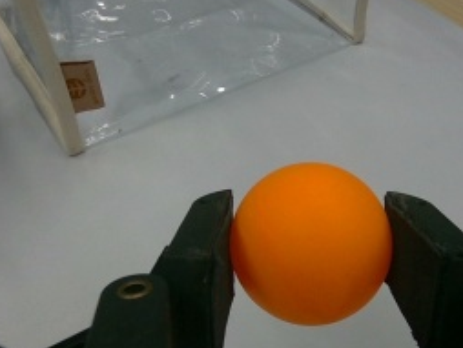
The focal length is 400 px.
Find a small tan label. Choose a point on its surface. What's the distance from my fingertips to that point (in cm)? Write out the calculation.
Where the fingertips would meet: at (307, 222), depth ≈ 11.2 cm
Small tan label: at (79, 71), depth ≈ 21.9 cm
Forward = object depth - fingertip depth = 21.9 - 11.2 = 10.7 cm
Right of the fingertips ≈ -11.8 cm
Down from the fingertips ≈ -7.8 cm
Distance = √(forward² + right² + down²) = √(10.7² + (-11.8)² + (-7.8)²) = 17.7 cm
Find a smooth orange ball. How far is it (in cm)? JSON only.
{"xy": [310, 225], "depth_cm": 7.3}
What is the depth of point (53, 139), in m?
0.258
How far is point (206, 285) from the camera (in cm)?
6.6
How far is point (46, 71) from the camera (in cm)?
20.8
